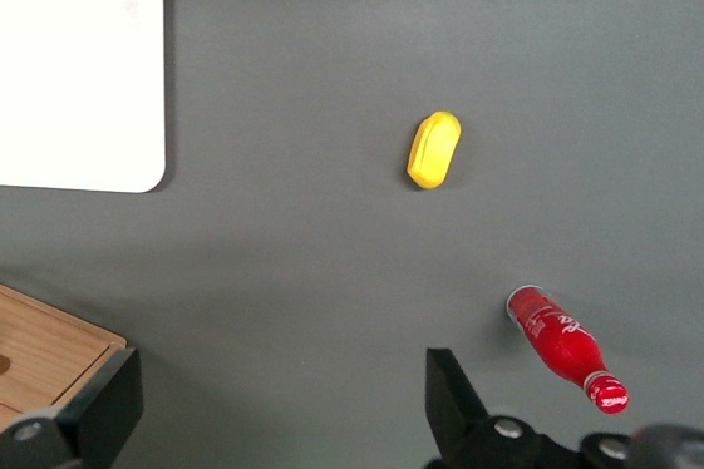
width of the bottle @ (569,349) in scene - 4.8 cm
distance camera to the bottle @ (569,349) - 44.2 cm
